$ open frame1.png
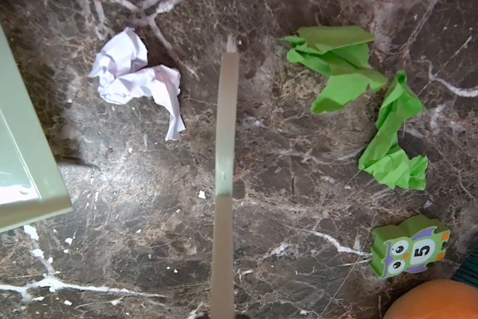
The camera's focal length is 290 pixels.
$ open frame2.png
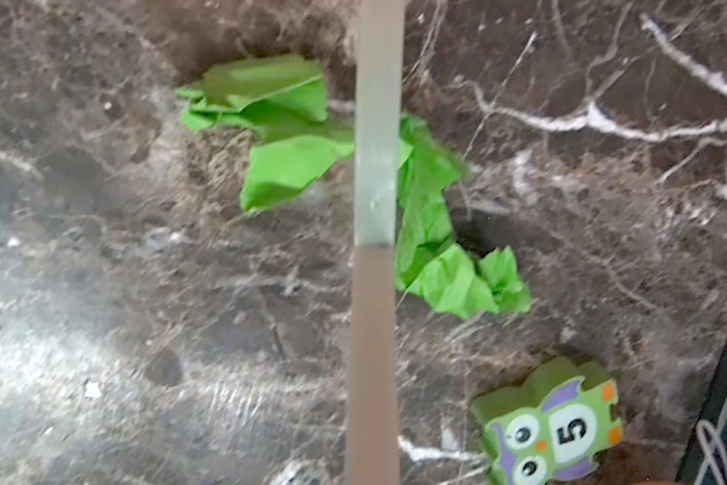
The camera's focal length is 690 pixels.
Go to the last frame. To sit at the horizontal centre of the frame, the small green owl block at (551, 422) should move left.
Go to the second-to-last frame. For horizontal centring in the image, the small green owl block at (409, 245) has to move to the left.
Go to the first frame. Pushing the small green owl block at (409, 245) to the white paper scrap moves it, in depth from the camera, closer
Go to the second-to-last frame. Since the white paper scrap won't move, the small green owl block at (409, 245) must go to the left in the image to meet it.
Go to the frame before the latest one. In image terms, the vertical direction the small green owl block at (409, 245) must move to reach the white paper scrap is up.
